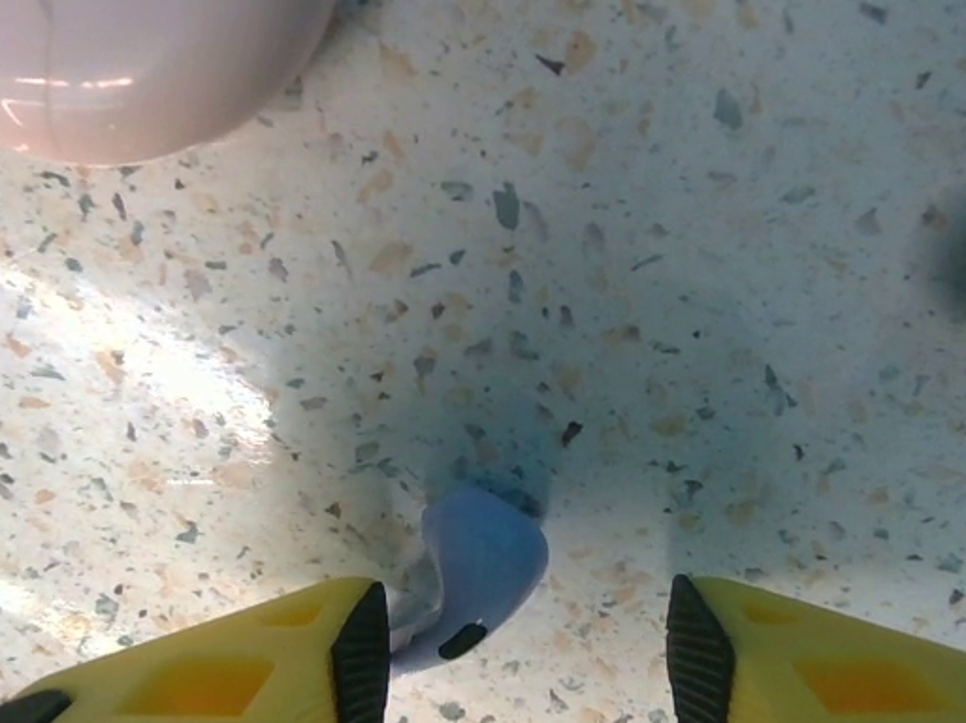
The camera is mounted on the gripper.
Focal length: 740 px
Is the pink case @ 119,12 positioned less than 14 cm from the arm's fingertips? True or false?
true

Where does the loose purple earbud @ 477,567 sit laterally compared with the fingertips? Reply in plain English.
The lateral shift required before the jaws line up with the loose purple earbud @ 477,567 is 0.6 cm left.

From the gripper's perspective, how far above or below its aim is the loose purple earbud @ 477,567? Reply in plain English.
Relative to where the jaws point in the wrist view, the loose purple earbud @ 477,567 is 0.7 cm up.

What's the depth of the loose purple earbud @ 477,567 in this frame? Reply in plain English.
Judging by eye, the loose purple earbud @ 477,567 is 9.0 cm from the camera.

